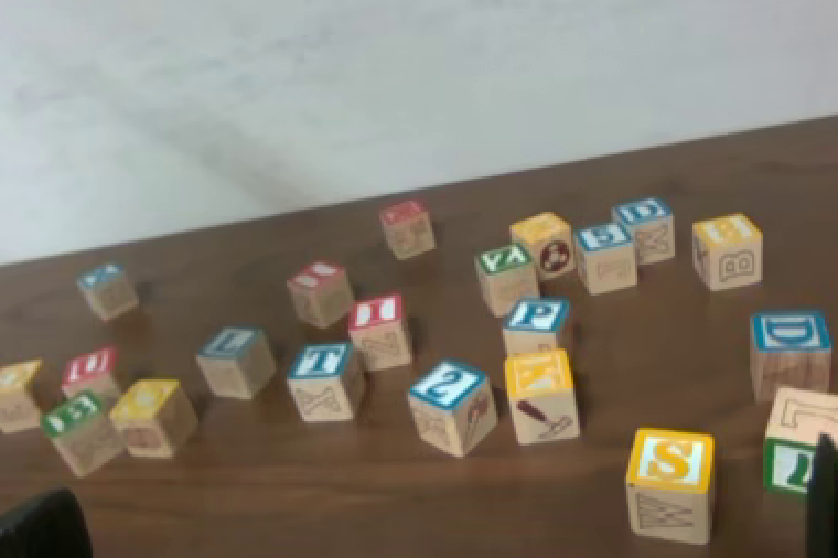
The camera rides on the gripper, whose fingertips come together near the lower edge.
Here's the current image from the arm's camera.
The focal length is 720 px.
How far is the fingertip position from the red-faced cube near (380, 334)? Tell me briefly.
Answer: Approximately 0.308 m.
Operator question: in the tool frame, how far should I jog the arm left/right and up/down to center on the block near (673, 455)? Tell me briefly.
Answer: Move 0.089 m to the right and 0.100 m down.
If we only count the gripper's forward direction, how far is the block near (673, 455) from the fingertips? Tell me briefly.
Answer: Roughly 0.151 m.
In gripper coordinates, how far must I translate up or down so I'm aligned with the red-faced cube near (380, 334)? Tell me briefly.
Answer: It's 0.118 m down in the gripper's frame.
